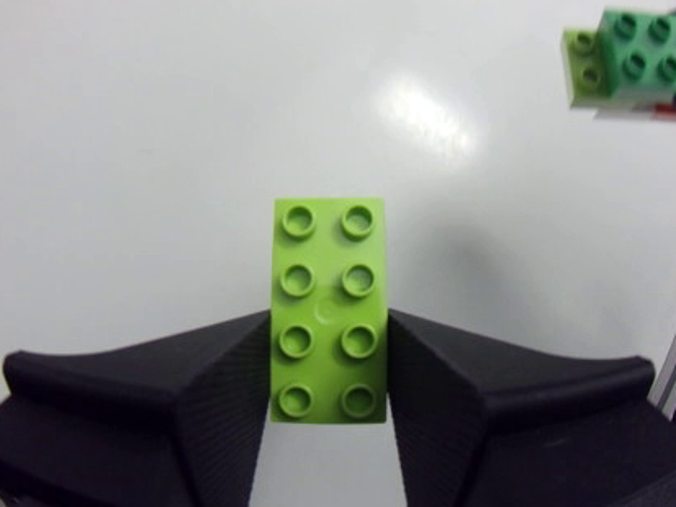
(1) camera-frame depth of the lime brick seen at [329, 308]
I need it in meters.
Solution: Roughly 0.097 m.
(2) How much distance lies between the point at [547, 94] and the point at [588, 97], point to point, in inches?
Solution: They're about 6.9 in apart.
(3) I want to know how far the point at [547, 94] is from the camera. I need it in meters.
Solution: I'd say 0.254 m.
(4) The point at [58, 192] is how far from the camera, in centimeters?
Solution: Roughly 19.8 cm.
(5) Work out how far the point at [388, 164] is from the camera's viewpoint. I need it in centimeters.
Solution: Close to 22.8 cm.
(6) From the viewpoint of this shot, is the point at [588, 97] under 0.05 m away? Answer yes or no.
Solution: No.
